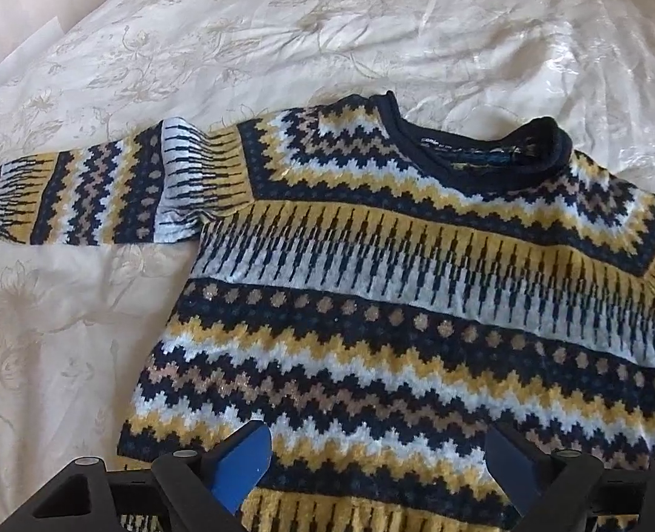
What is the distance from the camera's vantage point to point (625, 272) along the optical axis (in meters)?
0.30

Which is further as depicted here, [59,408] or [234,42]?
[234,42]

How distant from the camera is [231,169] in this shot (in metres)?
0.39

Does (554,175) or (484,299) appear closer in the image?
(484,299)

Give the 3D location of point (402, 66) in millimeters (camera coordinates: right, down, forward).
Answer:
(77, -225, 466)

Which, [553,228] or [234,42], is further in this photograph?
[234,42]

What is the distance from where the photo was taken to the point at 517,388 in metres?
0.26

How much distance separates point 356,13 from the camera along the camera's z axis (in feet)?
1.80

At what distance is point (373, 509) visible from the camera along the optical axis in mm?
225

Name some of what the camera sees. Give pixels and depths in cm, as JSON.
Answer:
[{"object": "bed", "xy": [325, 26], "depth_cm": 52.3}, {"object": "round collar", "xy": [482, 156], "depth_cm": 37.7}, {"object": "knitted sweater", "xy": [409, 299], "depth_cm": 30.3}]

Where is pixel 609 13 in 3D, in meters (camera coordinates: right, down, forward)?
(0.480, -0.484, 0.603)

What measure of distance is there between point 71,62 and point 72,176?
277 mm

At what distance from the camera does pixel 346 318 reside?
297 mm

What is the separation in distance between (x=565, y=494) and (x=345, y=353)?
21.6 cm

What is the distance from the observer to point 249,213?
0.36 meters

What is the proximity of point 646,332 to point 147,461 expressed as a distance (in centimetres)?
35.9

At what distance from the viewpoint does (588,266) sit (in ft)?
1.00

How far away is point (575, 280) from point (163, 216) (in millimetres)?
329
